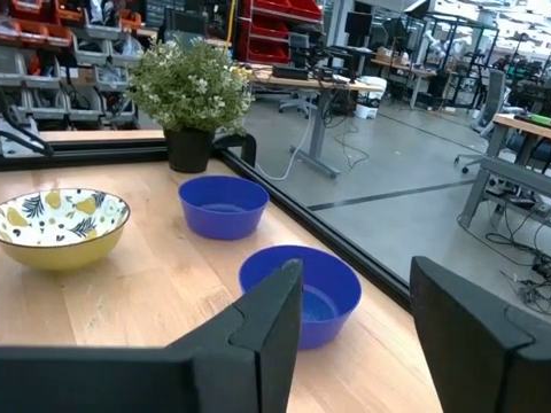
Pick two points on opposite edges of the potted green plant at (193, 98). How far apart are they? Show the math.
Real size ≈ 16.0 cm
Endpoints: (155, 121), (243, 70)
Size in the image = √((243 − 155)² + (121 − 70)²) = 102 px
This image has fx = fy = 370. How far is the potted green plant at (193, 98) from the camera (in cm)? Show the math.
Distance from the camera = focal length × real size / size in the image = 370 × 16.0 / 102 = 58.0 cm
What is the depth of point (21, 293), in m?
0.343
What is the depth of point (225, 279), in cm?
41.7
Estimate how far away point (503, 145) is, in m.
2.682
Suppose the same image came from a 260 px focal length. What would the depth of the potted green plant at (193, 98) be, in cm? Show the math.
Distance from the camera = focal length × real size / size in the image = 260 × 16.0 / 102 = 40.8 cm
